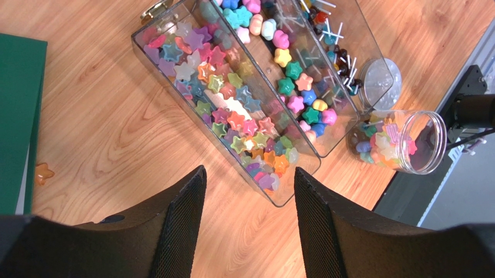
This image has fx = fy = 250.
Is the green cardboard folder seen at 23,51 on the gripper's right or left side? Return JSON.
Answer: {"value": "left"}
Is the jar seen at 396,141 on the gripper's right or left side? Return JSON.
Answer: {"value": "right"}
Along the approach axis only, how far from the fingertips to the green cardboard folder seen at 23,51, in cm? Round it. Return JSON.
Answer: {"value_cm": 11}
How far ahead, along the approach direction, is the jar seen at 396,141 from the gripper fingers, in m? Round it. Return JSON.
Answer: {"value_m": 0.13}
